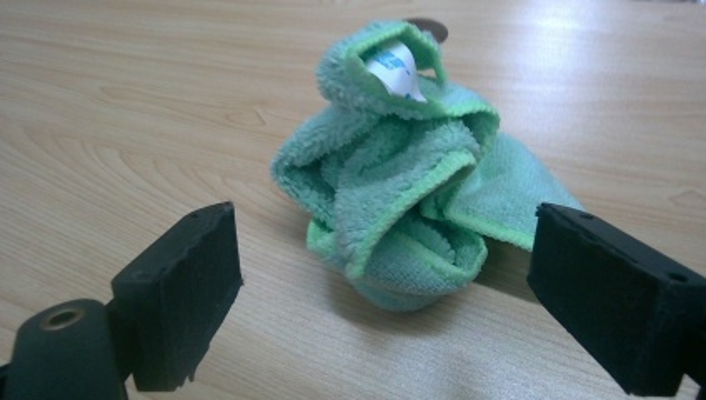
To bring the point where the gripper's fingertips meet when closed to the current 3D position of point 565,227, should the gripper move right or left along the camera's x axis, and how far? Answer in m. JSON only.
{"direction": "right", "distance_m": 0.039}

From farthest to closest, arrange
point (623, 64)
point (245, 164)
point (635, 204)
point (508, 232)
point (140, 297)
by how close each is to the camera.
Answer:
point (623, 64) > point (245, 164) > point (635, 204) > point (508, 232) > point (140, 297)

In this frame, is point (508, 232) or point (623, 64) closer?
point (508, 232)

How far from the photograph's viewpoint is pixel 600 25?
278 millimetres

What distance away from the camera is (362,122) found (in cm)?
13.0

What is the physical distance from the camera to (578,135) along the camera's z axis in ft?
0.694

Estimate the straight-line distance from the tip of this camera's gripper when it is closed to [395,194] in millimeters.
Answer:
11

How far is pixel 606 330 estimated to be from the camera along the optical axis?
0.233 ft

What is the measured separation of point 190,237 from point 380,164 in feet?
0.261

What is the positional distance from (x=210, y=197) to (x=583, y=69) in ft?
0.854

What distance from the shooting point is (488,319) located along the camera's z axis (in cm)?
15.4

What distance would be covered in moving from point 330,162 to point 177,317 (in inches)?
3.91

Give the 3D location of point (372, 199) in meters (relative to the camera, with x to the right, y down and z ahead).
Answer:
(0.007, 0.000, 0.123)

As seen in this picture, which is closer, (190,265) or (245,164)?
(190,265)

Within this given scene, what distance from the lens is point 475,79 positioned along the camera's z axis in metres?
0.252

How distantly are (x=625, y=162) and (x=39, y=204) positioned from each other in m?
0.342

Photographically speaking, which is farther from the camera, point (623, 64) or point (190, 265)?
point (623, 64)

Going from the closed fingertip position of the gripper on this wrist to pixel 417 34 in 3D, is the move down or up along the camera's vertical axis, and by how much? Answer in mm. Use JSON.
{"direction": "up", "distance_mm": 64}

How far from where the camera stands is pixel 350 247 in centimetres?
12.0

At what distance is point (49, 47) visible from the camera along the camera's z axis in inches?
13.34

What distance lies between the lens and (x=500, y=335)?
15.0cm

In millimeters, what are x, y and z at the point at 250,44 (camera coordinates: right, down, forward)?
(-87, -133, 308)

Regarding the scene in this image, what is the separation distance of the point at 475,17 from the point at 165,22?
28.8 centimetres

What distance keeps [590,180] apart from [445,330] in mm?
116

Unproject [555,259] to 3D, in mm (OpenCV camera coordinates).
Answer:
(47, 14, 84)

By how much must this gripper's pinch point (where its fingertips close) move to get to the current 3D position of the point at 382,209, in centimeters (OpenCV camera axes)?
(0.1, -0.3, 0.5)

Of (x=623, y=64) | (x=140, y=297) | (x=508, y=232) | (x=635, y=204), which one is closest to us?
(x=140, y=297)
